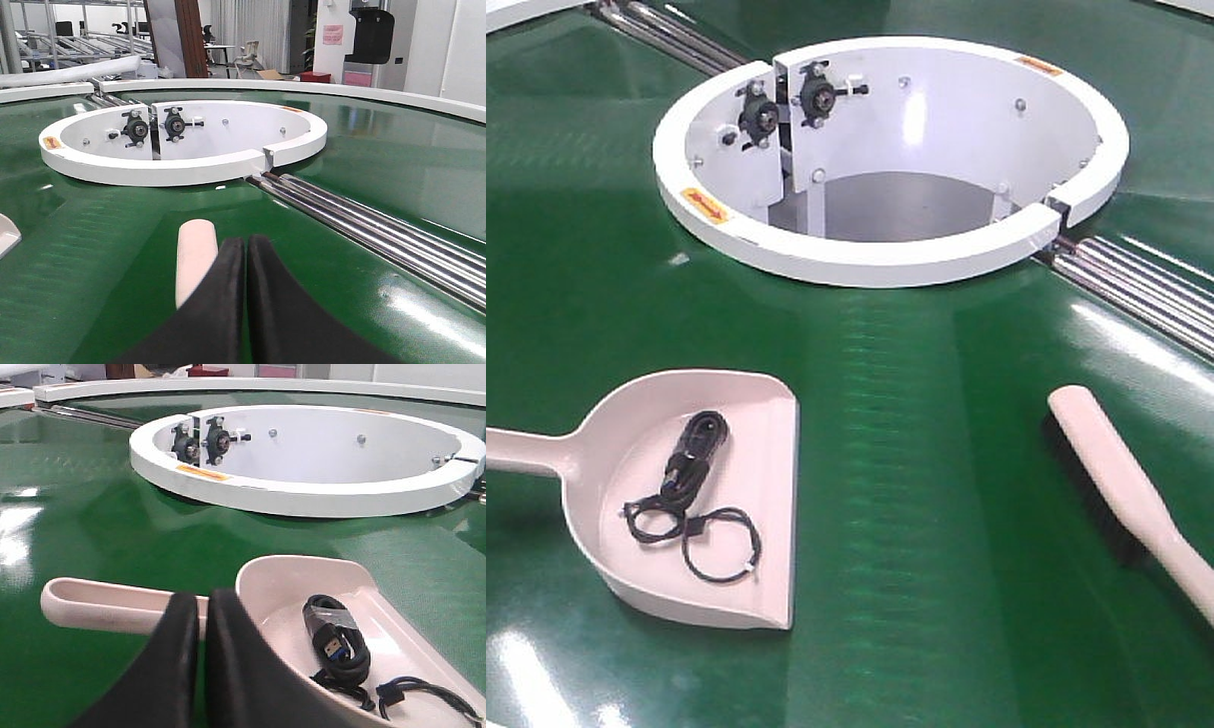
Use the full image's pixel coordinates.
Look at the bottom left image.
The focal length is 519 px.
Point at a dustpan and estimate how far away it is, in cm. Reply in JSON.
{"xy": [301, 591], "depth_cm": 44.8}
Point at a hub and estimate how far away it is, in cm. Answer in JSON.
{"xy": [312, 460], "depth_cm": 116.2}
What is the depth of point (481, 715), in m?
0.327
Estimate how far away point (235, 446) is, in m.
1.132
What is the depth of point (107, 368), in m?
1.937
